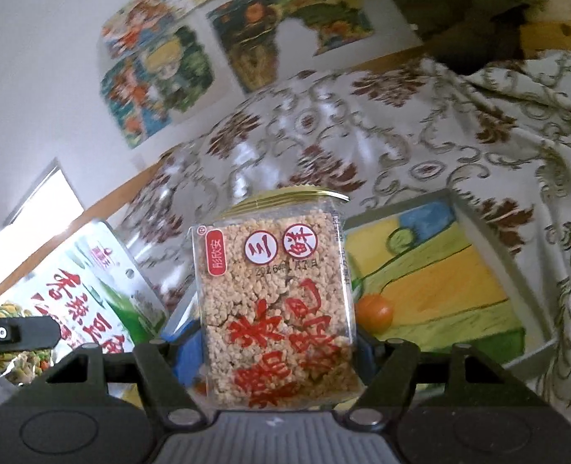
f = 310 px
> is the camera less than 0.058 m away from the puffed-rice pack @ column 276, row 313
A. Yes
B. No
B.
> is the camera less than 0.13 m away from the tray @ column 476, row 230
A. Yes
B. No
B.
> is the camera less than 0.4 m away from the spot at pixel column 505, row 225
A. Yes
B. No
A.
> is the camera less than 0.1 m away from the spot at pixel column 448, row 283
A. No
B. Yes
A.
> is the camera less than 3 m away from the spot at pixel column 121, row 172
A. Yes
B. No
A.
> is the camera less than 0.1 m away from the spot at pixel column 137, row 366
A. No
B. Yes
B.
